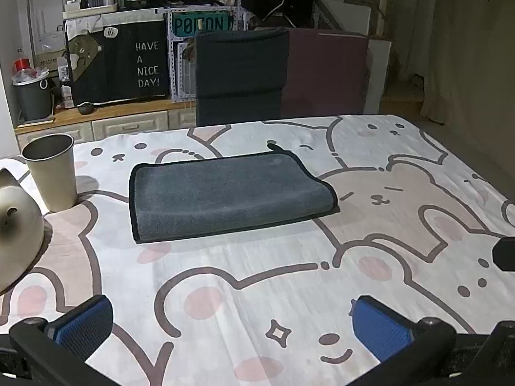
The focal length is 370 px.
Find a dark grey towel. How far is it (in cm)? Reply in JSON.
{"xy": [178, 200], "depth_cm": 54.2}
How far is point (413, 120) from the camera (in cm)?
277.4
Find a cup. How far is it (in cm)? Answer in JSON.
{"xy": [58, 195], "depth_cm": 51.5}
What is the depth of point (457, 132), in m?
2.615
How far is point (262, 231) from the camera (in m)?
0.509
